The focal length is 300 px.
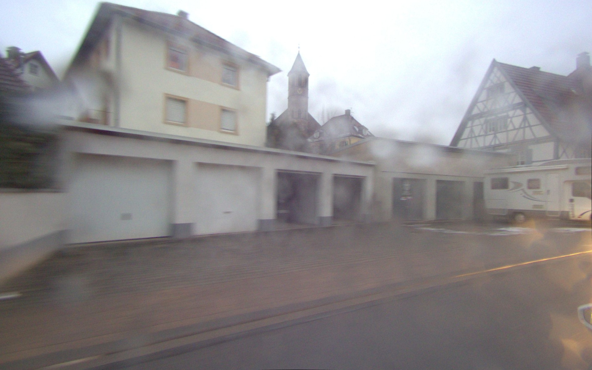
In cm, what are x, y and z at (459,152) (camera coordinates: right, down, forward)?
(925, -193, 1738)

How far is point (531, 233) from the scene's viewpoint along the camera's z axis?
1005 cm

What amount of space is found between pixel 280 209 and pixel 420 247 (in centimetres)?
623

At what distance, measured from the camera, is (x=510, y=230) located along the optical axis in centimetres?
1059

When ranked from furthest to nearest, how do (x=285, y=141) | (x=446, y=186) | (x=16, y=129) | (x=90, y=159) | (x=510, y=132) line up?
(x=510, y=132), (x=285, y=141), (x=446, y=186), (x=90, y=159), (x=16, y=129)

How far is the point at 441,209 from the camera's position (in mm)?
17113

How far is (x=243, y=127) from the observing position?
20.0 meters

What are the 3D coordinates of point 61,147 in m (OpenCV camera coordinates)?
(-5.27, -0.86, 6.75)

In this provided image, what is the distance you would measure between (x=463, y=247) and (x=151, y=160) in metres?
8.52

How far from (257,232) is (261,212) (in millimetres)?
772

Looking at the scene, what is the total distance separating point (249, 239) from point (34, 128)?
506 cm

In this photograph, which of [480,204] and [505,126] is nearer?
[480,204]

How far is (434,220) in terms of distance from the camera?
15.7 m

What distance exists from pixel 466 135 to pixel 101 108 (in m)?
25.9

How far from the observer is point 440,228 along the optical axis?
11.8m

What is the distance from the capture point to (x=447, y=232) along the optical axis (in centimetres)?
1007

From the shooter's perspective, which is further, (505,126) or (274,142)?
(505,126)

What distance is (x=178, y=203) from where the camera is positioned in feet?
27.9

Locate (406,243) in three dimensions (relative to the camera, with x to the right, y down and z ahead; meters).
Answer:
(2.83, 1.42, 7.93)

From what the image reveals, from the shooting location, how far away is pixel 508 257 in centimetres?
663

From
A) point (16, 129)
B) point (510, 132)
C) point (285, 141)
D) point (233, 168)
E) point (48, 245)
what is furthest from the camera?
point (510, 132)

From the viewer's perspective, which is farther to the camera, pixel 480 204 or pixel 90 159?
pixel 480 204

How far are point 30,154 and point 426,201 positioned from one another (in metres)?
16.0
